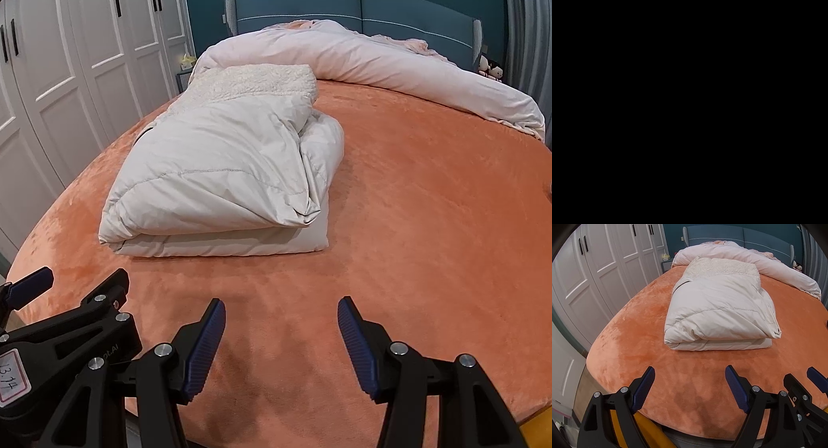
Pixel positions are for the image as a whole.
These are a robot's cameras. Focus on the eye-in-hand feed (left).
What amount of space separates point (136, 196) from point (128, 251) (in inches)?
3.30

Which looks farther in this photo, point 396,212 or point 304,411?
point 396,212

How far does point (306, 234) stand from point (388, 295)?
0.102m

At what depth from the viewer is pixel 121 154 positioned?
500 millimetres

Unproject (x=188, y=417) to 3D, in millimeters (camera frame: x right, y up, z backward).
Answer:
(-74, -157, -144)

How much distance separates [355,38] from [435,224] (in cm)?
85.9

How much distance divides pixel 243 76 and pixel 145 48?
5.091ft

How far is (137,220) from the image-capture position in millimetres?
197

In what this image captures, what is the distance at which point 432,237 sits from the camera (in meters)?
0.254

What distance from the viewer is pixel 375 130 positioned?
1.553ft

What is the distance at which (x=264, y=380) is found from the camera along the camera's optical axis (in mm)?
167

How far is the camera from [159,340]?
0.642ft

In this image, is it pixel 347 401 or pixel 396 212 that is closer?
pixel 347 401

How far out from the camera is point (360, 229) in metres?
0.274

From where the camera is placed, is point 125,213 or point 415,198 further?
point 415,198

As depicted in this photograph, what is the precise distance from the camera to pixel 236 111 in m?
0.243

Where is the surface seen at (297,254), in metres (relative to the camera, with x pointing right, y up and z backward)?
(0.022, -0.033, -0.255)
